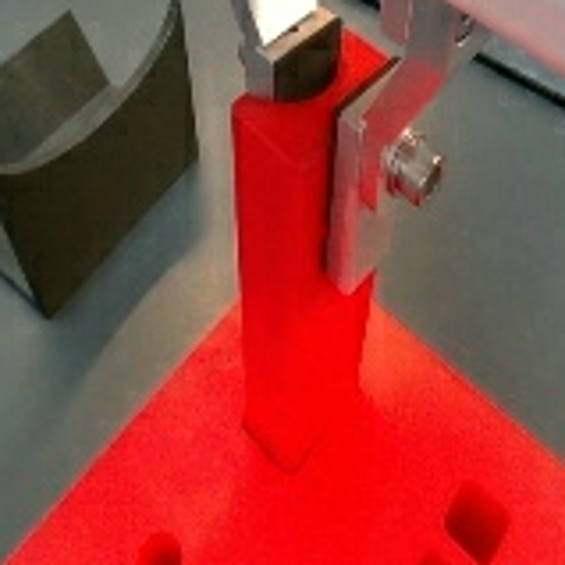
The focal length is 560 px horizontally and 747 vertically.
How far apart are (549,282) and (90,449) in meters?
0.24

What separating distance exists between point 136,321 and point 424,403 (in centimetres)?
15.4

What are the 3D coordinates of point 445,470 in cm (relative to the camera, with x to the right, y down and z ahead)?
(5.8, 5.0, 19.4)

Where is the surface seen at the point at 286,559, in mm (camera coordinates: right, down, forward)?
(1, 69, 179)

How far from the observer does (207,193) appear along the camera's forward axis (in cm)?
33.4

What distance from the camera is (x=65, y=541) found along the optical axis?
0.595ft

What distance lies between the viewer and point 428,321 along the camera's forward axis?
0.947ft

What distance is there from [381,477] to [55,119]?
0.878ft

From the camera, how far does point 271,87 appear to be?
0.442 ft

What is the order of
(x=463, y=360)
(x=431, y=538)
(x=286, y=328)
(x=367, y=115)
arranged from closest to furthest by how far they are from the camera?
(x=367, y=115)
(x=286, y=328)
(x=431, y=538)
(x=463, y=360)

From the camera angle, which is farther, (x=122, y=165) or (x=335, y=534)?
(x=122, y=165)

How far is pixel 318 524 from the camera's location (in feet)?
0.61

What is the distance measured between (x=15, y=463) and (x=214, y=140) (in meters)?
0.18

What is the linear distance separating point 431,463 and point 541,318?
5.09 inches

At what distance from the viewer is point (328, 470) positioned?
0.19 metres

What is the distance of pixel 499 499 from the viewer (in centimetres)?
18.9

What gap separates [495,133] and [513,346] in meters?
0.12

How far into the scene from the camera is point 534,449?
0.20m

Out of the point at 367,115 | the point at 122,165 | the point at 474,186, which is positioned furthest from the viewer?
the point at 474,186

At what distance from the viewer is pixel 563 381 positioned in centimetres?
27.1

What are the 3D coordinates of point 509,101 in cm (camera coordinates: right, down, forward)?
(15.1, -9.0, 37.4)

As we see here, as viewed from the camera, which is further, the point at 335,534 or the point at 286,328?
the point at 335,534

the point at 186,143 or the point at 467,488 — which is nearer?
the point at 467,488
